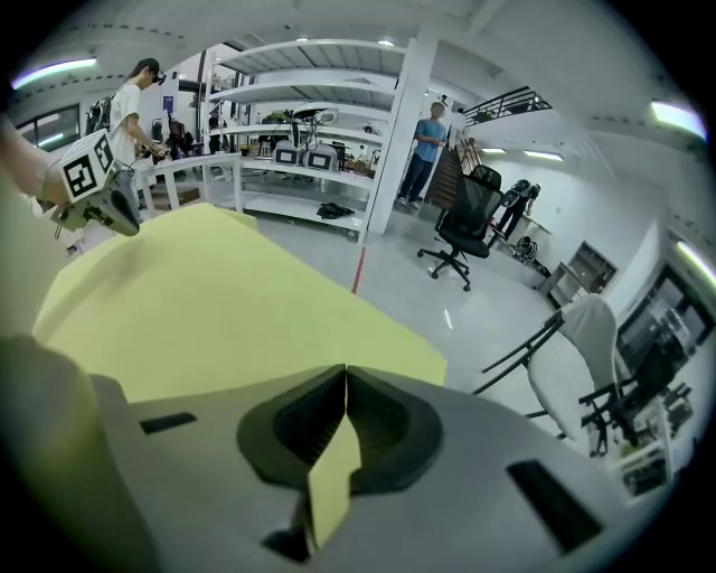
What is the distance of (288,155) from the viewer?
141.1cm

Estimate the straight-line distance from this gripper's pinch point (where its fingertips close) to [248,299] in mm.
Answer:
120

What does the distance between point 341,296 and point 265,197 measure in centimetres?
231.6

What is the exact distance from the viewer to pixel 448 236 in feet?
4.332

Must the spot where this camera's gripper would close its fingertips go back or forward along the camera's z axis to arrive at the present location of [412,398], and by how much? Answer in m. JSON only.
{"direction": "back", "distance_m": 0.042}

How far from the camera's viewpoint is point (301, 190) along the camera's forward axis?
202.5cm

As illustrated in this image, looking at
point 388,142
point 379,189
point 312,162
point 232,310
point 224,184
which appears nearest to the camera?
point 232,310

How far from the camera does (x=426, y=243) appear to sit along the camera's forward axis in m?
2.162

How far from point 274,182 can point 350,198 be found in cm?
120.8

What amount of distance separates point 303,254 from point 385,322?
134.8 cm

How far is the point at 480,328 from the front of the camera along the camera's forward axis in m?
1.132

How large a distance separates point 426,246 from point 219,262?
7.471ft

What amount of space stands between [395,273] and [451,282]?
24.91 inches

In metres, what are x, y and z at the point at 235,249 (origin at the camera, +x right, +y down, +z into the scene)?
(-0.166, -0.057, 0.223)

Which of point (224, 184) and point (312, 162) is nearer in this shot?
point (312, 162)

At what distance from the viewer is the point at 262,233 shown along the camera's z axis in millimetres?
1573

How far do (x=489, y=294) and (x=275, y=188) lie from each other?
298.3 cm

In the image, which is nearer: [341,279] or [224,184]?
[341,279]

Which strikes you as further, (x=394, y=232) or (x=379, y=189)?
(x=394, y=232)

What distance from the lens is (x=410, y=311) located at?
44.71 inches

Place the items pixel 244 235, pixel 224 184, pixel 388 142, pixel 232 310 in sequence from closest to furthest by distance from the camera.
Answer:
pixel 232 310 → pixel 244 235 → pixel 388 142 → pixel 224 184

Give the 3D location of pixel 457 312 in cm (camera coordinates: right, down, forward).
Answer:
(88.9, 21.0, 122.0)

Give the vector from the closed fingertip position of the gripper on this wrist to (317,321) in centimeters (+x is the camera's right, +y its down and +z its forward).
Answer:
(-2.3, -1.9, 5.7)

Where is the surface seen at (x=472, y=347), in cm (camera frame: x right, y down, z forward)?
(87.2, 42.2, 98.0)

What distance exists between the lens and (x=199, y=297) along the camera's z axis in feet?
0.493

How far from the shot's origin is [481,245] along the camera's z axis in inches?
52.63

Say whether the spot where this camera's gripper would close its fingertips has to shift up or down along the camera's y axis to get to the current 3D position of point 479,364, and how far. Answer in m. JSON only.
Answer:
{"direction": "down", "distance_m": 0.455}
